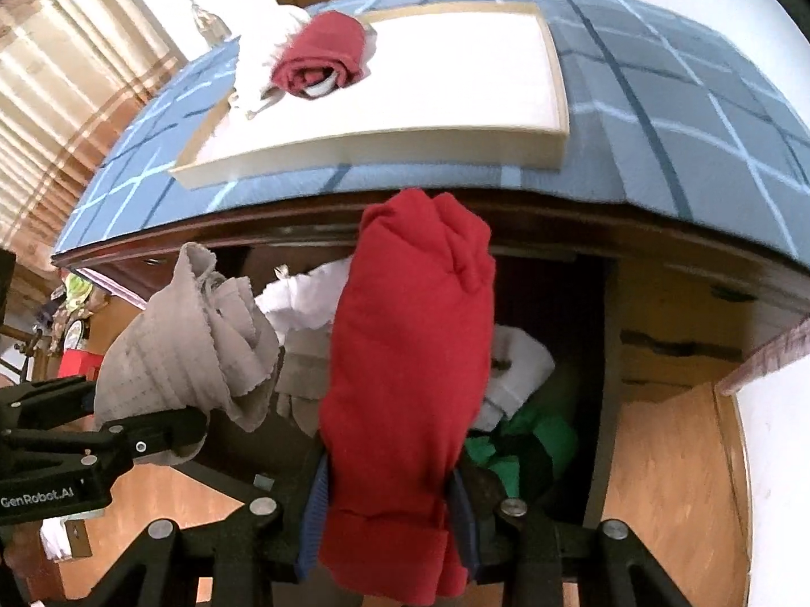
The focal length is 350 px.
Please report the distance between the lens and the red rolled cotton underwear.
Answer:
10.2 cm
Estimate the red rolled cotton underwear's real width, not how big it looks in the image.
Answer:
4.9 cm
